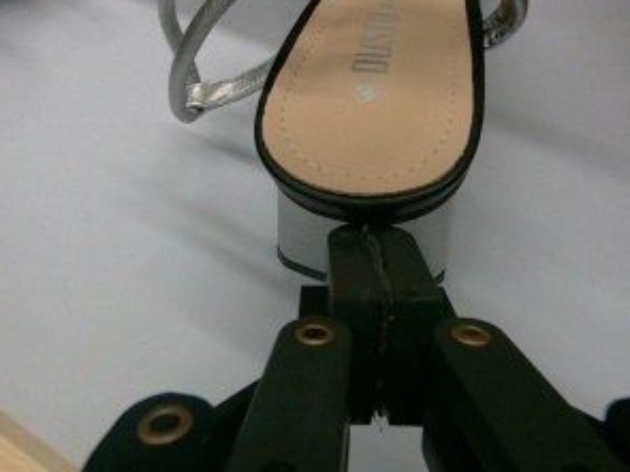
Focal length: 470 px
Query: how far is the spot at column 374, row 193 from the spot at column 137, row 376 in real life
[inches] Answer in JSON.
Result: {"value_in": 3.7}
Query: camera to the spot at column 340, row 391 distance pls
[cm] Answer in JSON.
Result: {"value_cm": 5.9}
